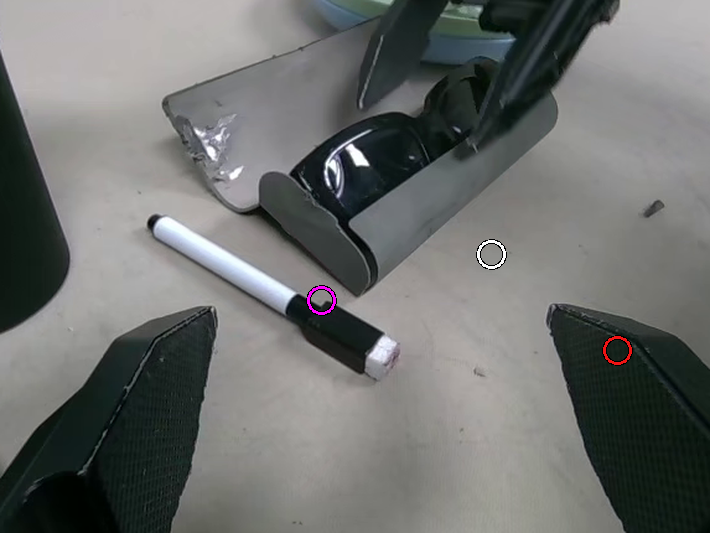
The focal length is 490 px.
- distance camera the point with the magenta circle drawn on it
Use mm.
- 181 millimeters
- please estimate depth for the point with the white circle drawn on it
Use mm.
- 207 millimeters
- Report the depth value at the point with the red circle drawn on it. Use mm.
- 79 millimeters
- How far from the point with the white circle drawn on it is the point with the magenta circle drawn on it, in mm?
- 76 millimeters
